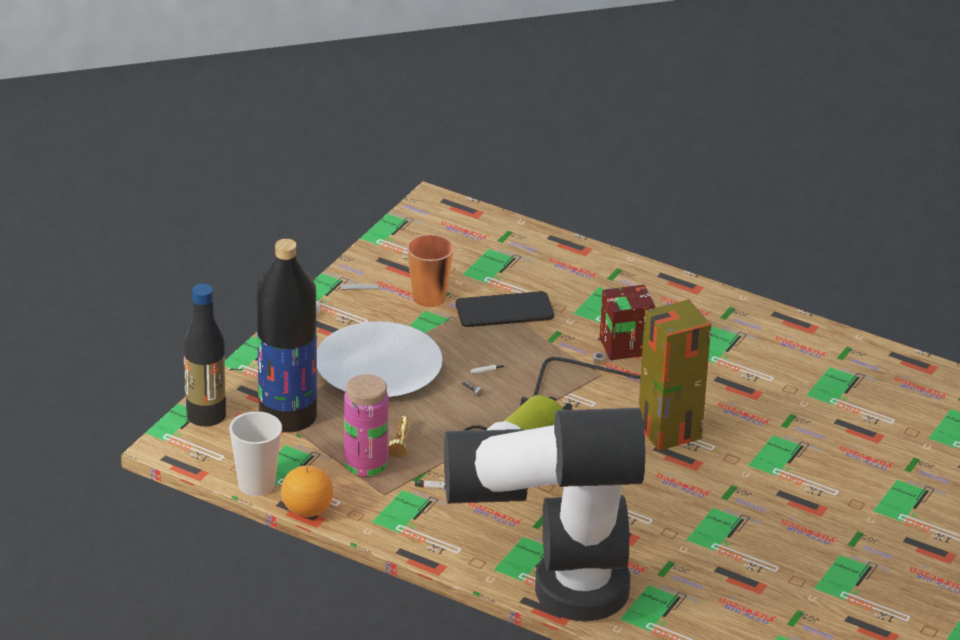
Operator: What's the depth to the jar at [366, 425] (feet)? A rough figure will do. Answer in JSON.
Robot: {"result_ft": 15}
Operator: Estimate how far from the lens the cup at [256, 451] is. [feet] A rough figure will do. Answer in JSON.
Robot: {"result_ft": 15}
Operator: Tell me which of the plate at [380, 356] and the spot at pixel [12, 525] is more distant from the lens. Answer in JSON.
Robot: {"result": "spot at pixel [12, 525]"}
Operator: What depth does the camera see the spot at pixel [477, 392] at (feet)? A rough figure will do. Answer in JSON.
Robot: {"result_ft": 16}
